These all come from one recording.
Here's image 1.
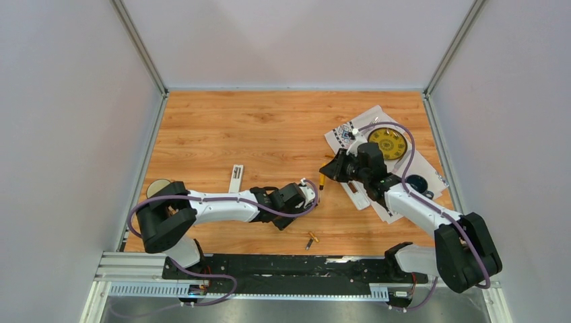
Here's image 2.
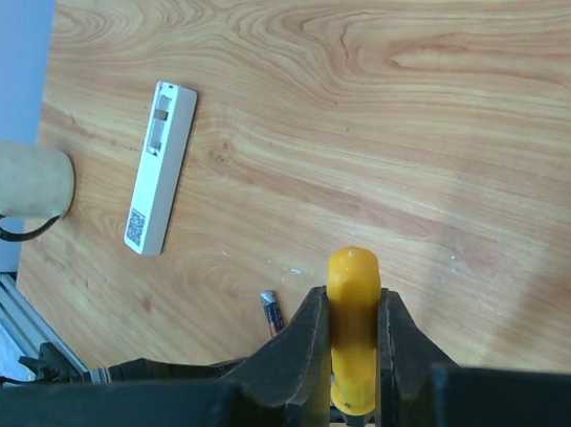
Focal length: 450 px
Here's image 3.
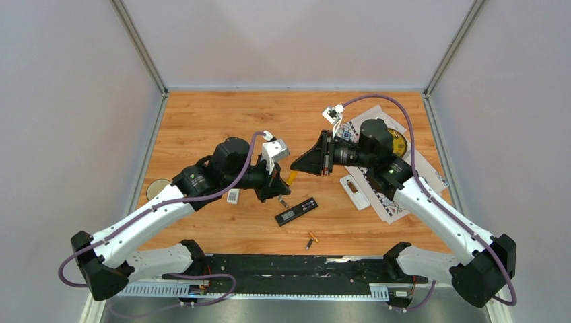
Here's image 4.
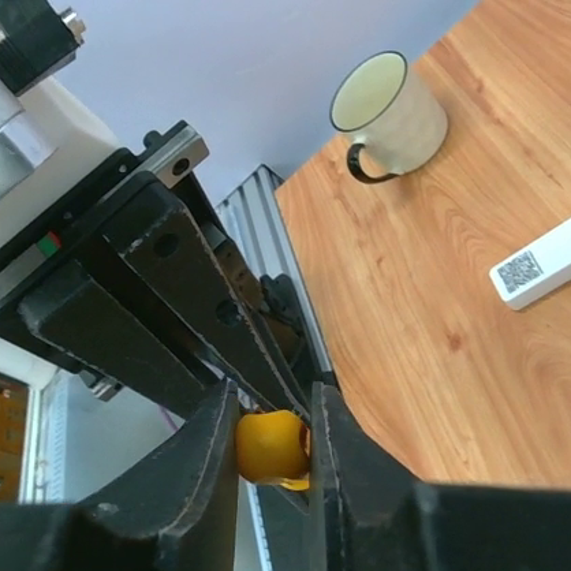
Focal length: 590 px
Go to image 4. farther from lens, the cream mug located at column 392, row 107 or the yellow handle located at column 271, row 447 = The cream mug
